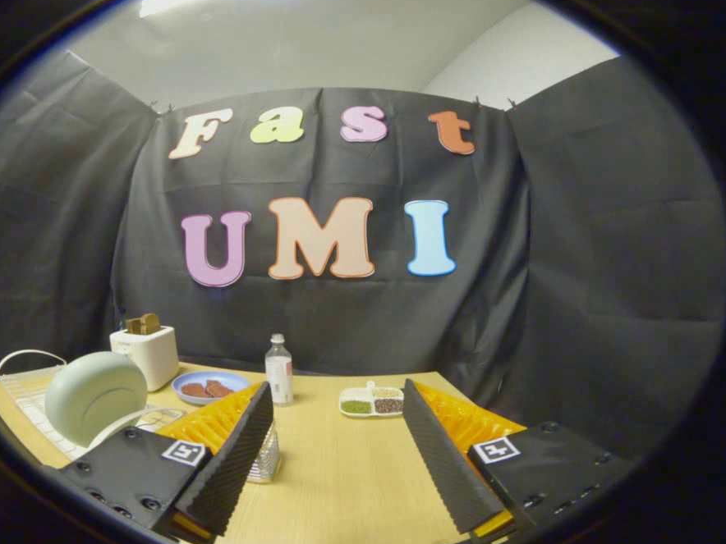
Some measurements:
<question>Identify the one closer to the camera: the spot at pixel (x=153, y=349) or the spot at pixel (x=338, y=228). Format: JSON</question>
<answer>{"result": "spot at pixel (x=153, y=349)"}</answer>
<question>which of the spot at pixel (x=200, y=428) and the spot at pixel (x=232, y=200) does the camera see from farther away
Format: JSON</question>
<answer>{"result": "spot at pixel (x=232, y=200)"}</answer>
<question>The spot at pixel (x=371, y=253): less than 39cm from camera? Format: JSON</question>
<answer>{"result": false}</answer>
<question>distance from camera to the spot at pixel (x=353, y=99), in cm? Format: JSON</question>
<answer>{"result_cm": 99.1}</answer>
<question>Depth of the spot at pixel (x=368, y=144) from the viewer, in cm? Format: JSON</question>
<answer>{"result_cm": 95.5}</answer>
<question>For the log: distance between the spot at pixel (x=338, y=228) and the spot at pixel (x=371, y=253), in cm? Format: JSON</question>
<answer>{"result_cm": 15.1}</answer>
